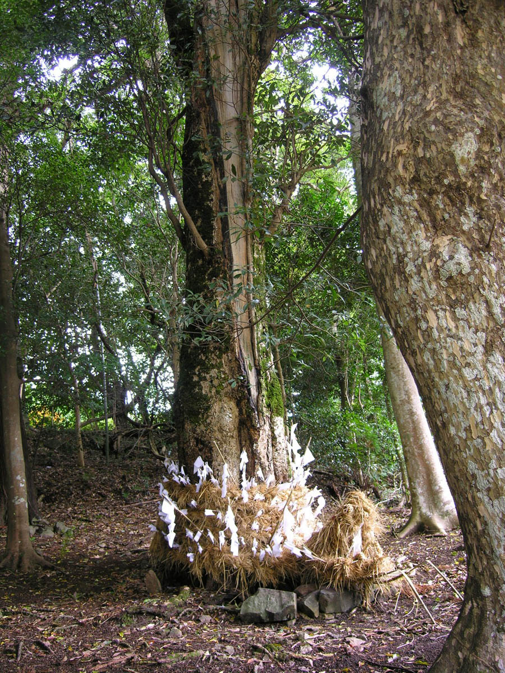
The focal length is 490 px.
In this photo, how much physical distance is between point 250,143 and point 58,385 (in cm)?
575

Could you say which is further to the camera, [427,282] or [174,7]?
[174,7]

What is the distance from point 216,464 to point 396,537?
110 inches

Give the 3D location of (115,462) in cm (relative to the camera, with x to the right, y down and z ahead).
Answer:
(-299, 275, 1062)

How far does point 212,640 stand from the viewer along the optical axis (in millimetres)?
2967

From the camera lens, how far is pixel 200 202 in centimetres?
470

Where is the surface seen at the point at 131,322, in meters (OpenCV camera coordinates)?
(-2.26, -0.27, 9.09)

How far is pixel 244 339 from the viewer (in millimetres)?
4379

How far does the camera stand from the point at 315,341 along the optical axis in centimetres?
716

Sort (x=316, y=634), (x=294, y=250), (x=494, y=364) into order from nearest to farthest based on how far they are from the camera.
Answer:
(x=494, y=364) → (x=316, y=634) → (x=294, y=250)

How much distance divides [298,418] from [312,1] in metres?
6.84

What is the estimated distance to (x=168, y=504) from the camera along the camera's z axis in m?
3.62

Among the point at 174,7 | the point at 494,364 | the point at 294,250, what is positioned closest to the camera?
the point at 494,364

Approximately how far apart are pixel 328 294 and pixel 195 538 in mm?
2218

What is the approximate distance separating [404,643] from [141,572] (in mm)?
2892

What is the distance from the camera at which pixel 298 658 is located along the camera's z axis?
8.70ft

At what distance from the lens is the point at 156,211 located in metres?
8.23

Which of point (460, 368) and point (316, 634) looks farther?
point (316, 634)

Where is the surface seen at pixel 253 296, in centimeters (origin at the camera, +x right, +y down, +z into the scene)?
(1, -32, 397)

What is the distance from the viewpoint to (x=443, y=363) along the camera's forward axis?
167cm

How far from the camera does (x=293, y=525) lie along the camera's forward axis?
3709mm

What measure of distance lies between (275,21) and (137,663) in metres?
4.88

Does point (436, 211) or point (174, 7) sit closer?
point (436, 211)
